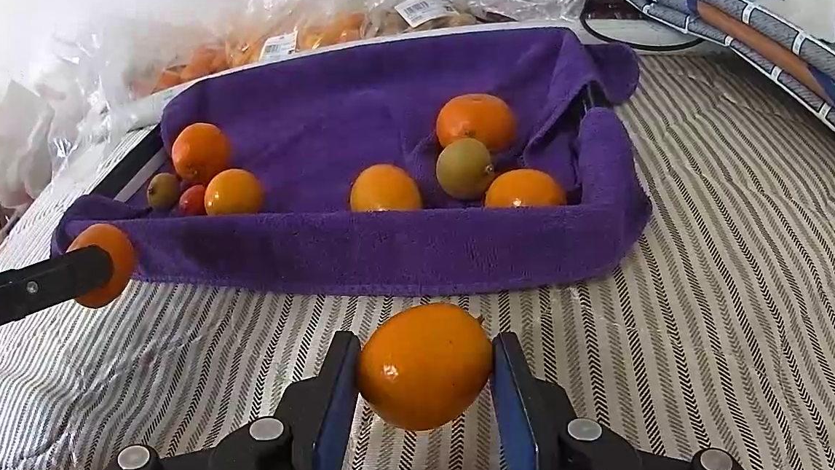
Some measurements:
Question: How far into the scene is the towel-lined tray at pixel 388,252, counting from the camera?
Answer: The depth at the towel-lined tray at pixel 388,252 is 17.4 cm.

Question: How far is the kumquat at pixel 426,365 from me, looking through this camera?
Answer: The kumquat at pixel 426,365 appears at a camera distance of 10.6 cm.

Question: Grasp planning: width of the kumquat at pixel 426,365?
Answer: The width across the kumquat at pixel 426,365 works out to 3.5 cm.

